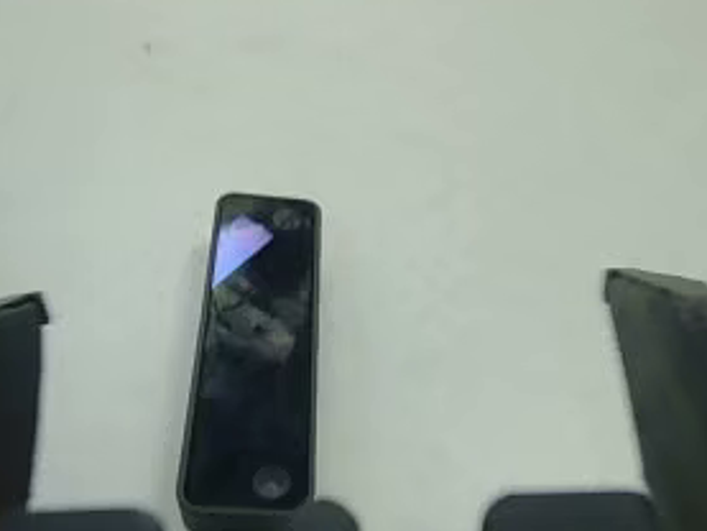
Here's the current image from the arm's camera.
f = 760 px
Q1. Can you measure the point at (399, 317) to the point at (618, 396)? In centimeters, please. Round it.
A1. Roughly 6 centimeters

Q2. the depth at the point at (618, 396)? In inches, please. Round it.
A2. Roughly 8 inches

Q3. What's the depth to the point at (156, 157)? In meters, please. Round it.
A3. Roughly 0.23 meters

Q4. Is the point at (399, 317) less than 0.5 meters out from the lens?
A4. Yes

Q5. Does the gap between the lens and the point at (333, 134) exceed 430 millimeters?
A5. No

